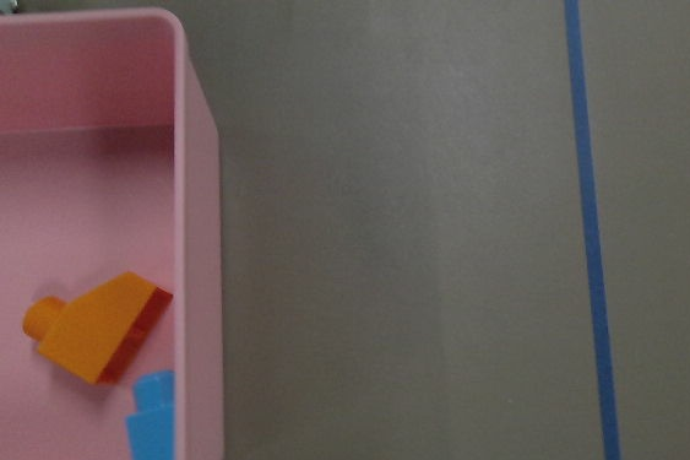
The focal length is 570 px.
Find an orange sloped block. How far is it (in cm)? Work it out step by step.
Pixel: (93, 334)
Opposite edges: (60, 365), (118, 276)
Size in the image = √((118 - 60)² + (365 - 276)²) = 106 px
Real size ≈ 5.6 cm
Distance = focal length · real size / size in the image = 570 · 5.6 / 106 = 30.1 cm
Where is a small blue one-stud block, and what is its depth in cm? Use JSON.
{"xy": [151, 426], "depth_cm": 30.7}
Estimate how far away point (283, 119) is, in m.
0.371
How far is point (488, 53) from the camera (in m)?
0.384
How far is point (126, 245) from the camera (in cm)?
35.3
